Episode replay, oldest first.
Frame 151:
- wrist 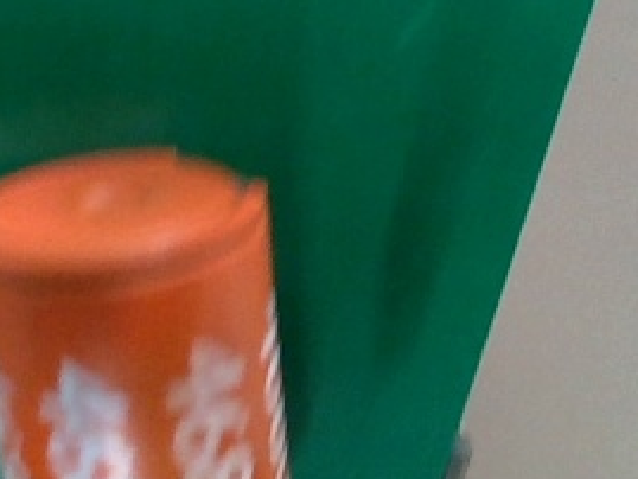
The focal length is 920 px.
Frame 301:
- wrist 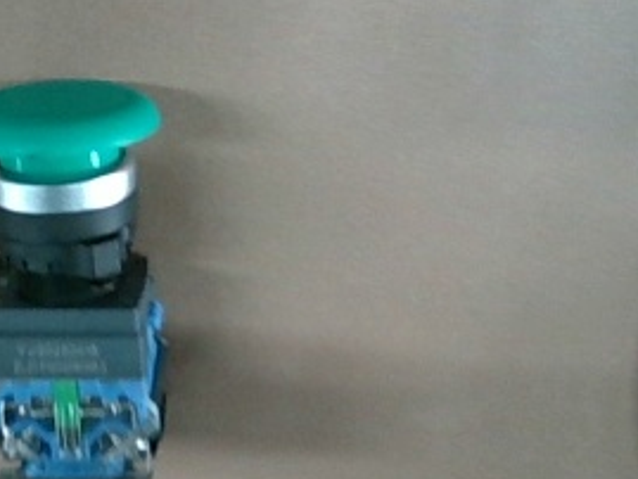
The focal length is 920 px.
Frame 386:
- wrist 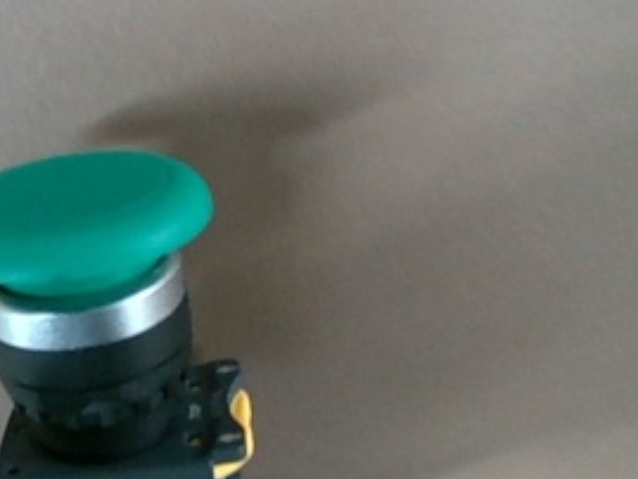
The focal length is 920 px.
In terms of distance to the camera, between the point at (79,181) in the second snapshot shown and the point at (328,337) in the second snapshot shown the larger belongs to the point at (328,337) in the second snapshot shown.
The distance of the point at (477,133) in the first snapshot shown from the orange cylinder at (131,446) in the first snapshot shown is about 8.2 cm.
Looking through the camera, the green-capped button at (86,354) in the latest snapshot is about 12.1 cm away.
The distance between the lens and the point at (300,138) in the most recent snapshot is 15.4 cm.
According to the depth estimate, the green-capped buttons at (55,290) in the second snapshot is 17.5 cm from the camera.
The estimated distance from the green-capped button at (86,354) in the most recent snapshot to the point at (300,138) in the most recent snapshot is 5.4 cm.
